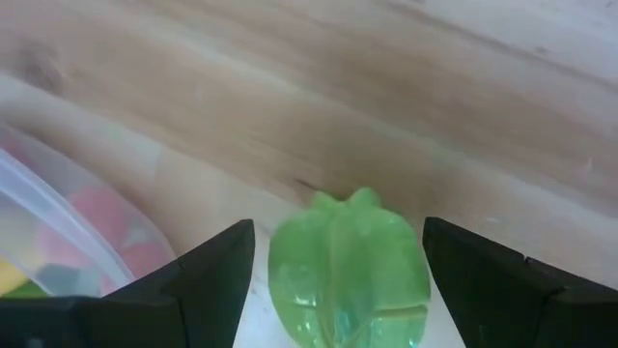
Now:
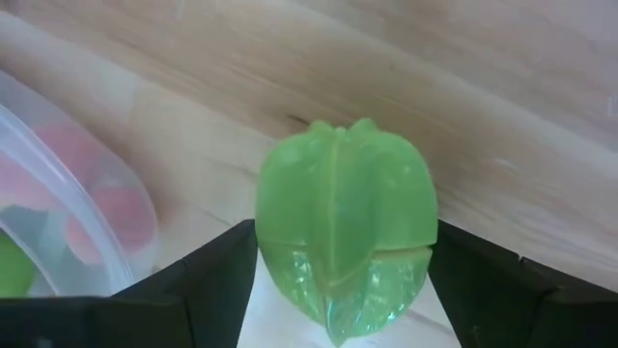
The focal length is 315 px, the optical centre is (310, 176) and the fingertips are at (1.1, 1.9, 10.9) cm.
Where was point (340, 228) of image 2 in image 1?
[343, 292]
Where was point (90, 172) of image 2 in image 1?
[119, 232]
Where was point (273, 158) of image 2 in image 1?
[282, 226]
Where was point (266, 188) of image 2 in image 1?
[277, 256]
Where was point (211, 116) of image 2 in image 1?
[227, 179]
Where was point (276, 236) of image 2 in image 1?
[289, 297]
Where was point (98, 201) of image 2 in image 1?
[126, 258]
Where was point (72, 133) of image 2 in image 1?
[104, 198]
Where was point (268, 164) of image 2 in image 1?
[278, 234]
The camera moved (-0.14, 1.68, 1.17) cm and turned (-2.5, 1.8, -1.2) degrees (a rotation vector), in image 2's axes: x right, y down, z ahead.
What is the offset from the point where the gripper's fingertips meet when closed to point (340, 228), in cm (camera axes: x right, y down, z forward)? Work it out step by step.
Same point in image 1: (343, 292)
Lens distortion: small
With the camera's turn undone = (343, 292) rotated by (2.5, -1.8, 1.2) degrees = (330, 277)
Parallax in y = 277 - 228 = 49 px
Pixels from centre = 277 - 176 = 101 px
Depth = (focal length · move down - pixels from centre · move ahead) / parallax = (315 · 1.68 - 101 · 1.17) / 49 = (529.2 - 118.17) / 49 = 411.03 / 49 = 8.4 cm
Right of the camera = (x - centre x) · depth / focal length = (340 - 310) · 8.4 / 315 = 0.8 cm
Down from the camera = (y - centre y) · depth / focal length = (228 - 176) · 8.4 / 315 = 1.4 cm
From the fingertips = (right, down, depth) - fingertips = (0.8, 1.4, 8.4) - (1.1, 1.9, 10.9) = (-0.3, -0.5, -2.5) cm
Would closing now pinch that exact spot? maybe
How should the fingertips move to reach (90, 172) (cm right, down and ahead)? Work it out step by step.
Same point in image 1: (119, 232)
Lens distortion: small
With the camera's turn undone = (119, 232) rotated by (2.5, -1.8, 1.2) degrees = (106, 215)
Parallax in y = 215 - 172 = 43 px
Pixels from centre = 215 - 176 = 39 px
Depth = (focal length · move down - pixels from centre · move ahead) / parallax = (315 · 1.68 - 39 · 1.17) / 43 = (529.2 - 45.63) / 43 = 483.57 / 43 = 11.2 cm
Right of the camera = (x - centre x) · depth / focal length = (90 - 310) · 11.2 / 315 = -7.8 cm
Down from the camera = (y - centre y) · depth / focal length = (172 - 176) · 11.2 / 315 = -0.1 cm
From the fingertips = (right, down, depth) - fingertips = (-7.8, -0.1, 11.2) - (1.1, 1.9, 10.9) = (-8.9, -2.0, 0.3) cm
Would closing now pinch that exact spot? no
